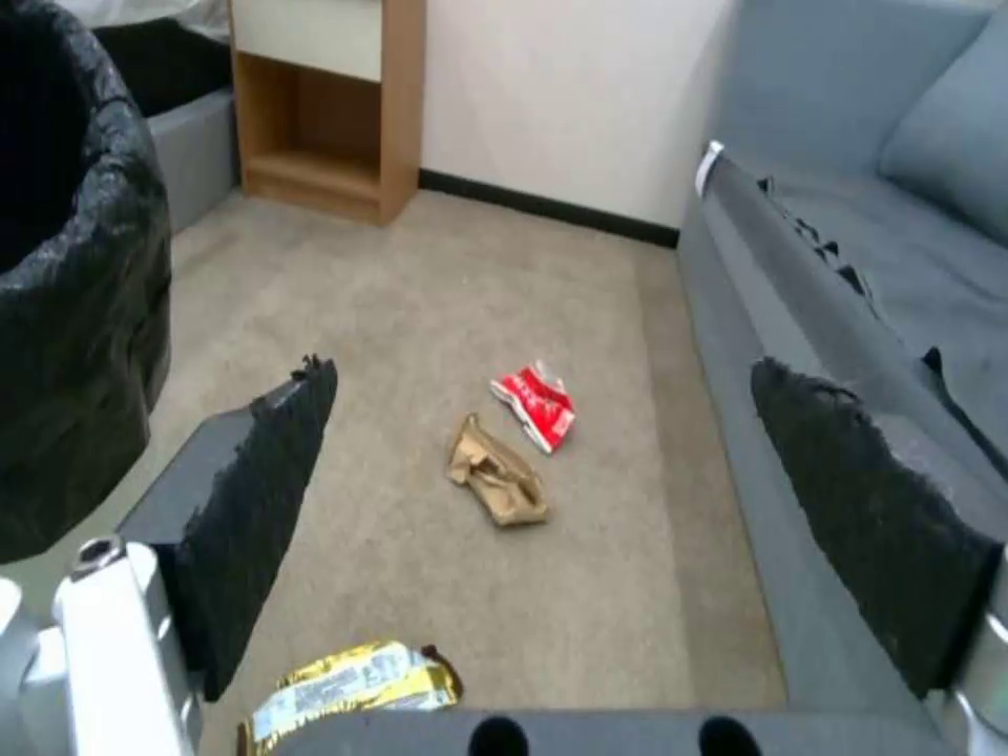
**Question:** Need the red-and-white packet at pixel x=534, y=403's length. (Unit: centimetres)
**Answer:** It comes to about 14.5 centimetres.

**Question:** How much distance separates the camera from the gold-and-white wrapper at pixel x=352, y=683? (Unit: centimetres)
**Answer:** The camera is 50.6 centimetres from the gold-and-white wrapper at pixel x=352, y=683.

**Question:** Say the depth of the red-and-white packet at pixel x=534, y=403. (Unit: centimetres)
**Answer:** About 87.1 centimetres.

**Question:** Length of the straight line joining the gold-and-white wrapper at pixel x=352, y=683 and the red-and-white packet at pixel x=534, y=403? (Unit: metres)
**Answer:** It's about 0.460 metres.

